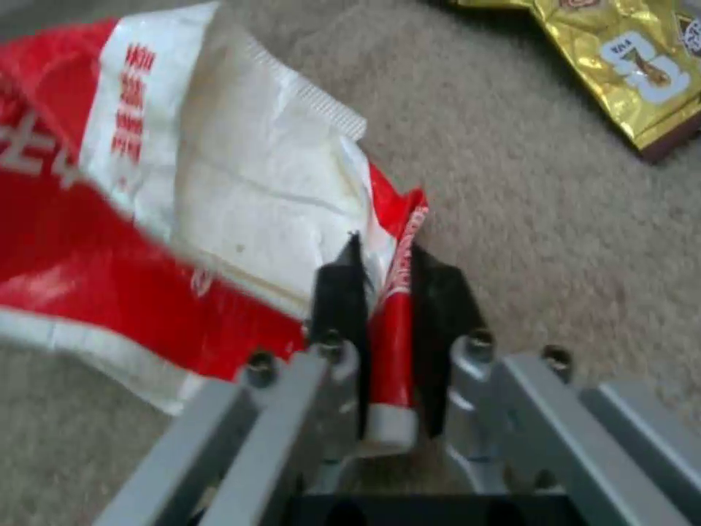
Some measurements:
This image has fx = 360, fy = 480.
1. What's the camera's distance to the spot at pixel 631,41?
around 0.167 metres
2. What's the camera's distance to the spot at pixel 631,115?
around 0.156 metres
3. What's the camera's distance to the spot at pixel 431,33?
around 0.216 metres
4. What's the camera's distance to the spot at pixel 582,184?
around 0.156 metres
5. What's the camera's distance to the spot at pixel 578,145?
around 0.165 metres
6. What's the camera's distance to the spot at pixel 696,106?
around 0.150 metres
